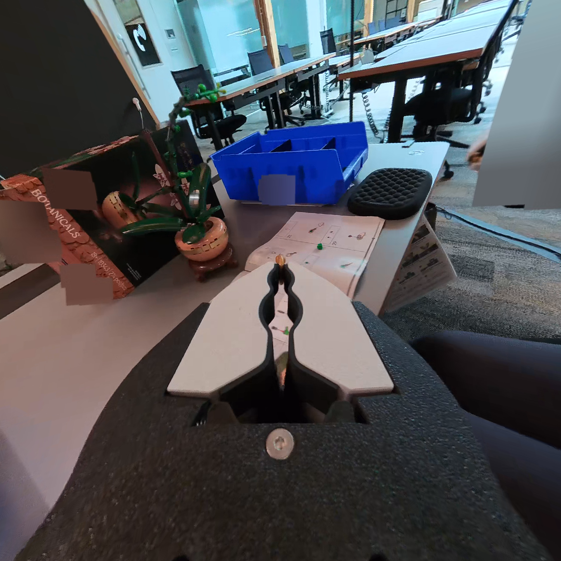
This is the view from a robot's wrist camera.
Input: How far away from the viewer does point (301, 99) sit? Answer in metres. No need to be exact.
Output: 3.87
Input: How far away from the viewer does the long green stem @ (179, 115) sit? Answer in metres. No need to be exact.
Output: 0.31
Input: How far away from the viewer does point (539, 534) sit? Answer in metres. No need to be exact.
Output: 0.23
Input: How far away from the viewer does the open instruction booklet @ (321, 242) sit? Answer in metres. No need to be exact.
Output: 0.40
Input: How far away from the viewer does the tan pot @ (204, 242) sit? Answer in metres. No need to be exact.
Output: 0.34
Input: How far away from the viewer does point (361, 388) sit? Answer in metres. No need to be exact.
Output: 0.06
